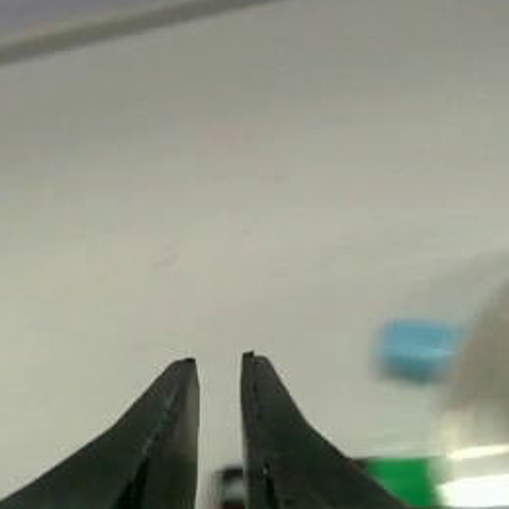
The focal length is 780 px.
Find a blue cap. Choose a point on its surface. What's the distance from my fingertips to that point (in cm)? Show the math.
Where the fingertips would meet: pixel (219, 376), depth ≈ 14.9 cm
Blue cap: pixel (414, 347), depth ≈ 36.3 cm
Ahead = object depth - fingertip depth = 36.3 - 14.9 = 21.4 cm
Right of the fingertips ≈ 8.4 cm
Down from the fingertips ≈ 1.4 cm
Total distance = √(ahead² + right² + down²) = √(21.4² + 8.4² + 1.4²) = 23.0 cm
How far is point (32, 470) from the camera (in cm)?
38.9
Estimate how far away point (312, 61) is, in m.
0.488
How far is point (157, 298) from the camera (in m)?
0.424
